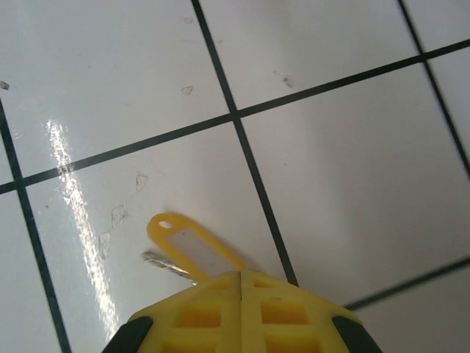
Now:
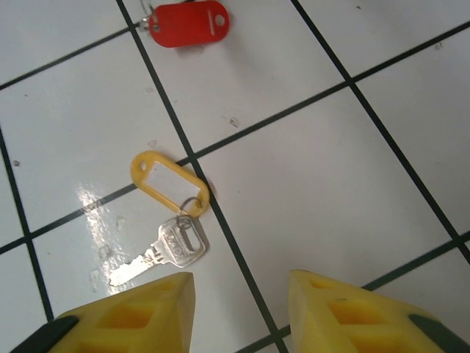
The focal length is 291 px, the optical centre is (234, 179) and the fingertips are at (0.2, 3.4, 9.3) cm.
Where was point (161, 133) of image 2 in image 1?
[199, 78]
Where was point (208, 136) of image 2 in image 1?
[256, 93]
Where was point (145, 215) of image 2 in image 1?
[173, 175]
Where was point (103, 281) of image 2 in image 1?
[116, 247]
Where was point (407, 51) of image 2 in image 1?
out of view
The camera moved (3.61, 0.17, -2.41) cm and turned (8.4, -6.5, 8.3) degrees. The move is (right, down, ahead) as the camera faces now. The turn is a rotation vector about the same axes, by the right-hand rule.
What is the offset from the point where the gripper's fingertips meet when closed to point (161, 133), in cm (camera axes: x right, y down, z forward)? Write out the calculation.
Same point in image 1: (199, 78)
Lens distortion: small
Without the rotation = (199, 78) rotated by (-8.4, 6.5, -8.3) degrees = (222, 128)
Disparity in x = 222 - 161 = 61 px
Pixels from centre = 222 - 234 = -12 px
Depth = (focal length * move right - pixels from centre * move ahead) / disparity = (291 * 3.61 - (-12) * (-2.41)) / 61 = (1050.51 - 28.92) / 61 = 1021.59 / 61 = 16.7 cm
Right of the camera = (x - centre x) * depth / focal length = (161 - 234) * 16.7 / 291 = -4.2 cm
Down from the camera = (y - centre y) * depth / focal length = (133 - 179) * 16.7 / 291 = -2.6 cm
From the fingertips = (right, down, depth) - fingertips = (-4.2, -2.6, 16.7) - (0.2, 3.4, 9.3) = (-4.4, -6.0, 7.4) cm
Between the fingers? no
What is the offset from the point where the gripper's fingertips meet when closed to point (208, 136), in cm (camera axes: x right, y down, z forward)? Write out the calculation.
Same point in image 1: (256, 93)
Lens distortion: small
Without the rotation = (256, 93) rotated by (-8.4, 6.5, -8.3) degrees = (279, 132)
Disparity in x = 279 - 208 = 71 px
Pixels from centre = 279 - 234 = 45 px
Depth = (focal length * move right - pixels from centre * move ahead) / disparity = (291 * 3.61 - 45 * (-2.41)) / 71 = (1050.51 - (-108.45)) / 71 = 1158.96 / 71 = 16.3 cm
Right of the camera = (x - centre x) * depth / focal length = (208 - 234) * 16.3 / 291 = -1.5 cm
Down from the camera = (y - centre y) * depth / focal length = (136 - 179) * 16.3 / 291 = -2.4 cm
From the fingertips = (right, down, depth) - fingertips = (-1.5, -2.4, 16.3) - (0.2, 3.4, 9.3) = (-1.7, -5.8, 7.0) cm
Between the fingers? no
